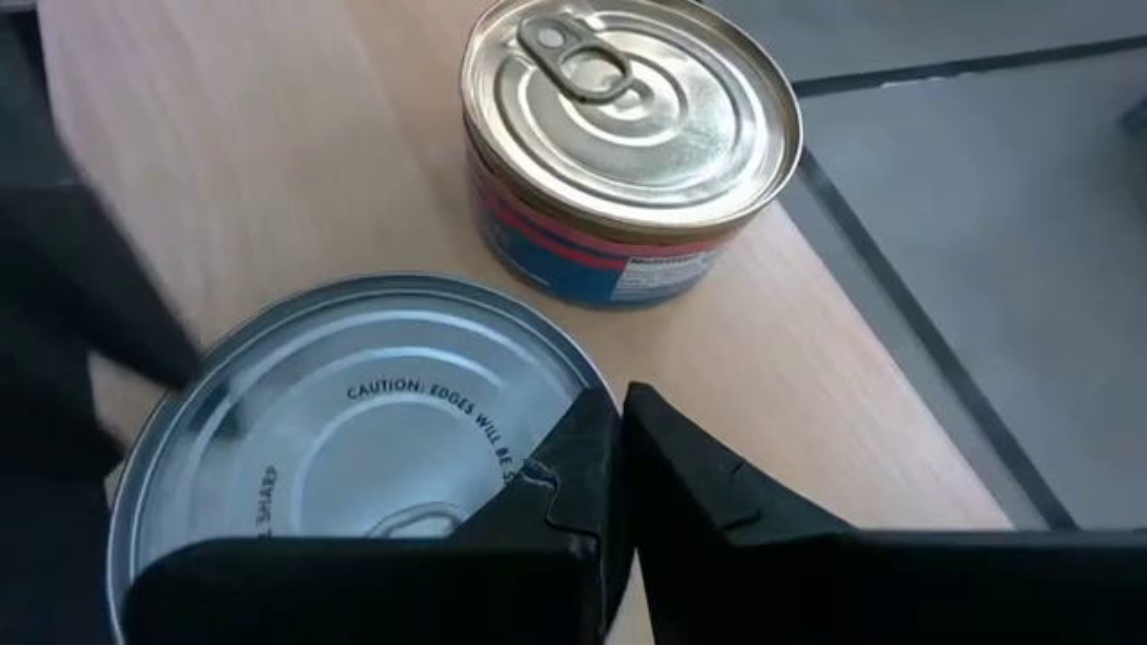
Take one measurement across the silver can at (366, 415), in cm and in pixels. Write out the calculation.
Real size ≈ 8.7 cm
Endpoints: (121, 486), (582, 353)
Apparent size = √((582 - 121)² + (486 - 353)²) = 480 px
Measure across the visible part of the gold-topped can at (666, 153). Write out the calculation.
Real size ≈ 7.8 cm
Endpoints: (470, 153), (798, 153)
Apparent size = 798 - 470 = 328 px
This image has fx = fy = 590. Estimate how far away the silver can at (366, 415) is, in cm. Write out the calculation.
Distance = focal length · real size / apparent size = 590 · 8.7 / 480 = 10.7 cm
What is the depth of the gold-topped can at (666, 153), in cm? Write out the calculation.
Distance = focal length · real size / apparent size = 590 · 7.8 / 328 = 14.0 cm
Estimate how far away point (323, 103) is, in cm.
17.7
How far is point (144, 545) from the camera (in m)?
0.10
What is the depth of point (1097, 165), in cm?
190.4
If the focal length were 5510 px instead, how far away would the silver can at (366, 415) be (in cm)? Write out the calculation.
Distance = focal length · real size / apparent size = 5510 · 8.7 / 480 = 99.9 cm
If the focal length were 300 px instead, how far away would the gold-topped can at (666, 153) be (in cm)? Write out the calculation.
Distance = focal length · real size / apparent size = 300 · 7.8 / 328 = 7.1 cm
